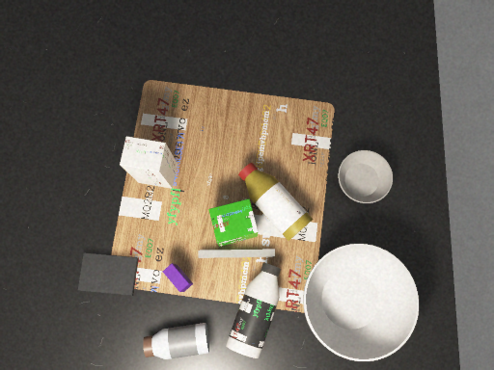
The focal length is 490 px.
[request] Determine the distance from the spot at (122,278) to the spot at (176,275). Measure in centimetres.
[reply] 10.3
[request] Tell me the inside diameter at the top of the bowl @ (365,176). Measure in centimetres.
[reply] 8.3
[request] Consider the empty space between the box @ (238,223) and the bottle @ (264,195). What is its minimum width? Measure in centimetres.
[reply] 0.7
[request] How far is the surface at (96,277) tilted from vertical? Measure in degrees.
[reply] 90
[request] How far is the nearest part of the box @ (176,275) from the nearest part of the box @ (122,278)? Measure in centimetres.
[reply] 5.0
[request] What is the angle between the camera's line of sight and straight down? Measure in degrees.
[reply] 12
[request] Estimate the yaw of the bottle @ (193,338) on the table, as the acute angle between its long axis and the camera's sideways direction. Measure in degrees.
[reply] 8
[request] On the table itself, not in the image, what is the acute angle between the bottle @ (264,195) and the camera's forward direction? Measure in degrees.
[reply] 41
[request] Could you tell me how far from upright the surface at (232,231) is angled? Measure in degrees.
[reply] 89
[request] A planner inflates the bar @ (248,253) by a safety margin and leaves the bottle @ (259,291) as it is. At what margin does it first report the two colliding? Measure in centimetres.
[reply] 1.1
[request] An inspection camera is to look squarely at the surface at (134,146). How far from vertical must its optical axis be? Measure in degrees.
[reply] 0
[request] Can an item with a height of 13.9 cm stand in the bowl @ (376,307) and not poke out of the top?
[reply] Nope.
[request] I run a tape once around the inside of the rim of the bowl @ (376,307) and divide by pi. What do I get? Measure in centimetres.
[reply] 15.6
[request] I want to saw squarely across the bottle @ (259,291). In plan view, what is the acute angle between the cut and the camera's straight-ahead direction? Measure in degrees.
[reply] 70
